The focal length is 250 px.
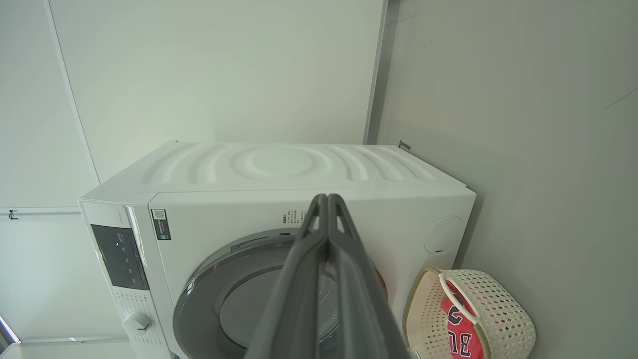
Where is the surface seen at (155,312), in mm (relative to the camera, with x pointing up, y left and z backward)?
(-253, 367, -536)

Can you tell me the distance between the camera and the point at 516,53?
486mm

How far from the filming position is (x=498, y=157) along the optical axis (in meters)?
0.533

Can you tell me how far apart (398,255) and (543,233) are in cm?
26.9

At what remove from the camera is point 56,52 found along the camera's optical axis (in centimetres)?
75.6

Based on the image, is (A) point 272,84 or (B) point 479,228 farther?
(A) point 272,84

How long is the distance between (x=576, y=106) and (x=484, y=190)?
23.2 cm

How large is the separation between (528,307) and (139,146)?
4.261 ft

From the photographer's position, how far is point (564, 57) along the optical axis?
396 millimetres

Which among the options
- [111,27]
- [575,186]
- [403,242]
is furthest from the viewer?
[111,27]

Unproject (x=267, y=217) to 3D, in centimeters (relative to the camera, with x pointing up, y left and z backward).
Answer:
(-3.5, 10.4, -48.7)

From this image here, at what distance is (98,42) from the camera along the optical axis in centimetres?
80.1

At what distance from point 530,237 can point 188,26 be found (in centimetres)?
115.2

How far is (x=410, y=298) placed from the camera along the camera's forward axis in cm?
59.8

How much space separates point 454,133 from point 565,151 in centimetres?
30.1

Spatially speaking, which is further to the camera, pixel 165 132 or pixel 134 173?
pixel 165 132

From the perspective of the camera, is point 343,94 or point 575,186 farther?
point 343,94

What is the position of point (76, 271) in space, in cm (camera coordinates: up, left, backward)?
(-31.0, 105.6, -101.5)

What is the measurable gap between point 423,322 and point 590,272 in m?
0.372

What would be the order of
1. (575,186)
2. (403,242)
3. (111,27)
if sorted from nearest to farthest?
(575,186), (403,242), (111,27)

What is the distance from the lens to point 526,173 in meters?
0.467

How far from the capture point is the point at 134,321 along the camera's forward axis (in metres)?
0.526

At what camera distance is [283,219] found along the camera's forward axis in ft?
1.616
